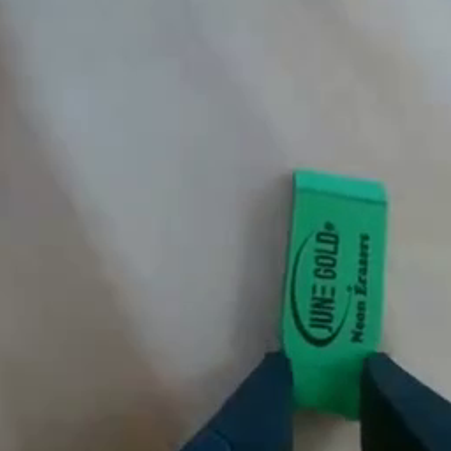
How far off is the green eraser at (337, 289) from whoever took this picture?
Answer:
I'd say 110 mm.
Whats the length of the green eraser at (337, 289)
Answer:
It's about 46 mm long.
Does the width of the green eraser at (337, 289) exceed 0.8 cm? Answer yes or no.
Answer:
yes
